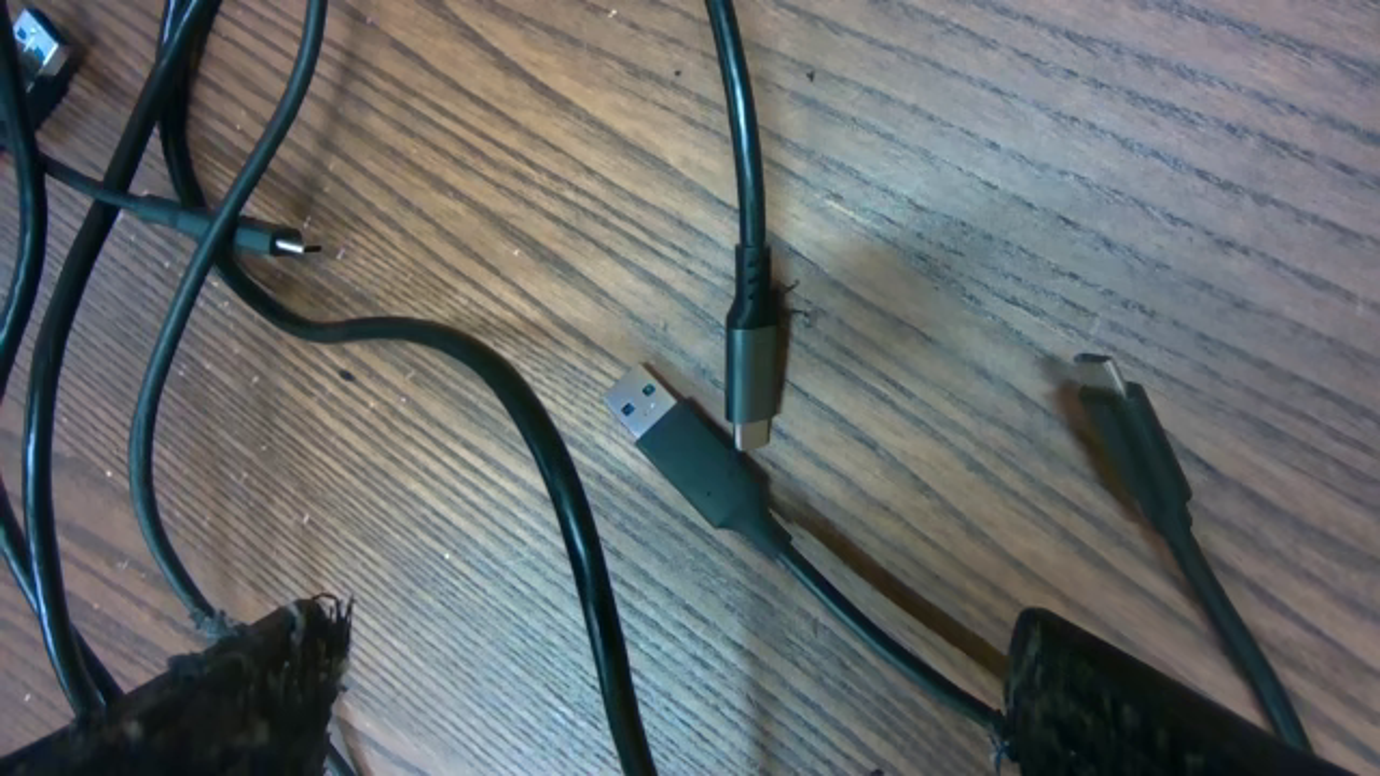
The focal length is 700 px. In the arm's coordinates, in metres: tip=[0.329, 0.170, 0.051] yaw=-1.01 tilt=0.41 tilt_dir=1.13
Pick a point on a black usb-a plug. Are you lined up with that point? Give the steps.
Black usb-a plug: pixel (697, 460)
Going straight down, the gripper lands at: (741, 533)
Offset right in the picture ≈ -0.009 m
Offset up in the picture ≈ 0.014 m
Picture right, in the arm's axes = (cos(yaw), sin(yaw)) = (cos(-1.01), sin(-1.01)) = (0.532, -0.847)
Picture up, in the arm's axes = (-sin(yaw), cos(yaw)) = (0.847, 0.532)
Move = offset right × picture right + offset up × picture up = -0.009 × (0.532, -0.847) + 0.014 × (0.847, 0.532) = (0.007, 0.015) m
New position = tip + move = (0.329, 0.170) + (0.007, 0.015) = (0.336, 0.185) m
Distance to move = √(0.007² + 0.015²) = 0.017 m
Lined up (within 0.02 m)? 0.017 < 0.02, so yes
